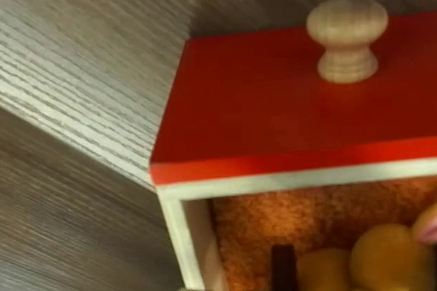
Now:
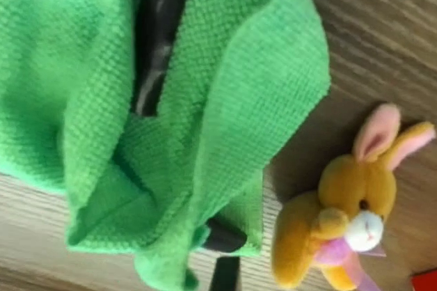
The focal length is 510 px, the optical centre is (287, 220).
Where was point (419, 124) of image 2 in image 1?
moved
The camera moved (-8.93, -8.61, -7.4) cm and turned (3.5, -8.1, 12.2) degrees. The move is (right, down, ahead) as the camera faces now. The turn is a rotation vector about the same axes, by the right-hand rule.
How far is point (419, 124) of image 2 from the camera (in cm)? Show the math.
Match in image 1: it moved, so can't triangulate
Estimated depth ≈ 21.6 cm
